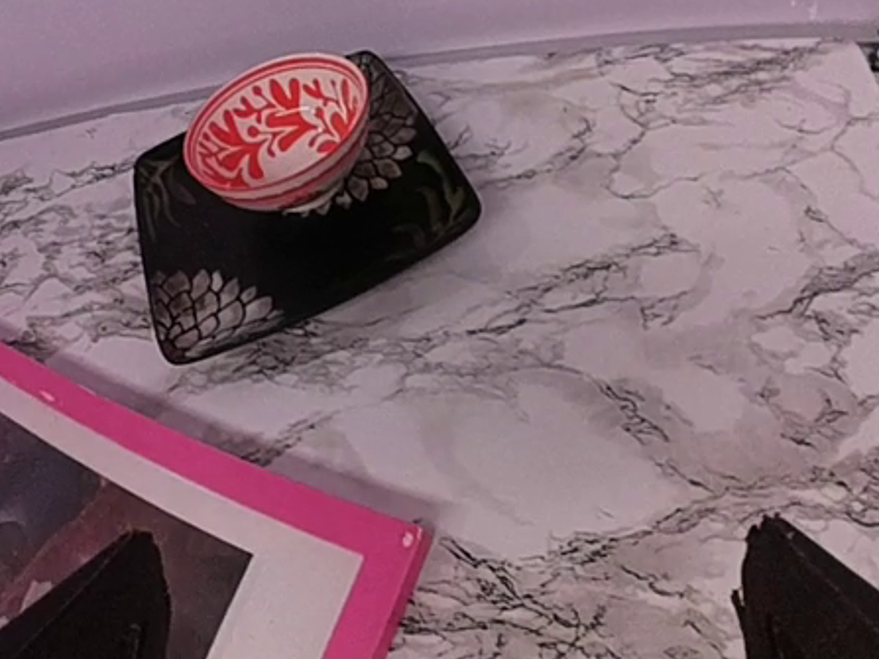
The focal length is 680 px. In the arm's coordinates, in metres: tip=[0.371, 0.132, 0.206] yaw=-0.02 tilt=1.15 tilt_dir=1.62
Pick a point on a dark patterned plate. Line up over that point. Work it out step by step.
Dark patterned plate: pixel (236, 276)
Going straight down, the gripper lands at: (530, 656)
Offset right in the picture ~ -0.156 m
Offset up in the picture ~ 0.206 m
Picture right, in the arm's axes = (cos(yaw), sin(yaw)) = (cos(-0.02), sin(-0.02)) = (1.000, -0.020)
Picture up, in the arm's axes = (-sin(yaw), cos(yaw)) = (0.020, 1.000)
Move = offset right * picture right + offset up * picture up = -0.156 * (1.000, -0.020) + 0.206 * (0.020, 1.000) = (-0.152, 0.209) m
Goal = tip + move = (0.371, 0.132) + (-0.152, 0.209) = (0.219, 0.341) m
Distance to move = sqrt((-0.152)**2 + 0.209**2) = 0.258 m
Lined up before the move (within 0.02 m)? 0.258 >= 0.02, so no
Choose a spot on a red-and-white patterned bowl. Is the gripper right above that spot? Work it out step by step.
Red-and-white patterned bowl: pixel (276, 140)
Going straight down, the gripper lands at: (530, 656)
Offset right in the picture ~ -0.139 m
Offset up in the picture ~ 0.297 m
Picture right, in the arm's axes = (cos(yaw), sin(yaw)) = (cos(-0.02), sin(-0.02)) = (1.000, -0.020)
Picture up, in the arm's axes = (-sin(yaw), cos(yaw)) = (0.020, 1.000)
Move = offset right * picture right + offset up * picture up = -0.139 * (1.000, -0.020) + 0.297 * (0.020, 1.000) = (-0.133, 0.300) m
Goal = tip + move = (0.371, 0.132) + (-0.133, 0.300) = (0.238, 0.432) m
Distance to move = sqrt((-0.133)**2 + 0.300**2) = 0.328 m
Lined up (within 0.02 m)? 0.328 >= 0.02, so no
